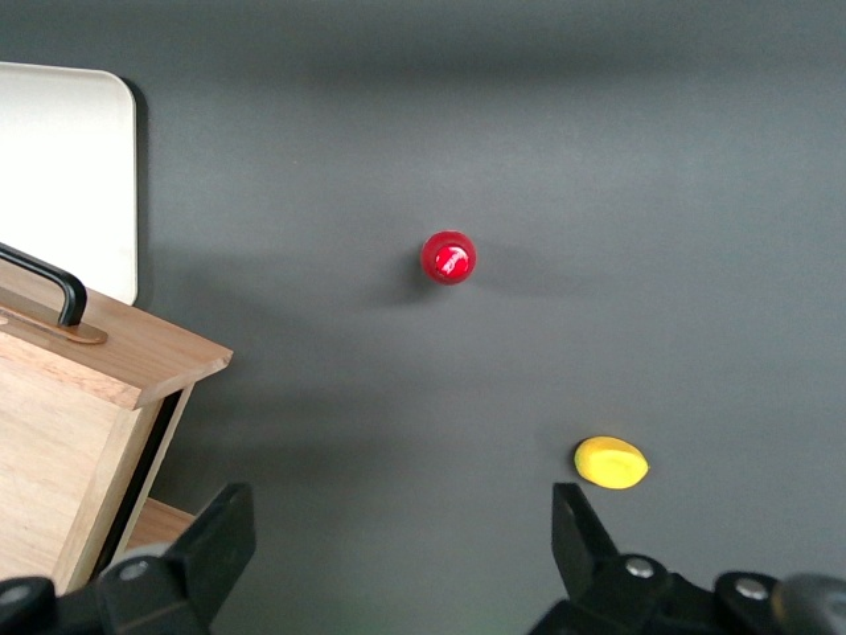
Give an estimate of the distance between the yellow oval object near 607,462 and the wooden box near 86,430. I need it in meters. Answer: ~0.528 meters.
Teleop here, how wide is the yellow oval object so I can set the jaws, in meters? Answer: ~0.082 meters.
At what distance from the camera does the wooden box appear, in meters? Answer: ~0.396 meters.
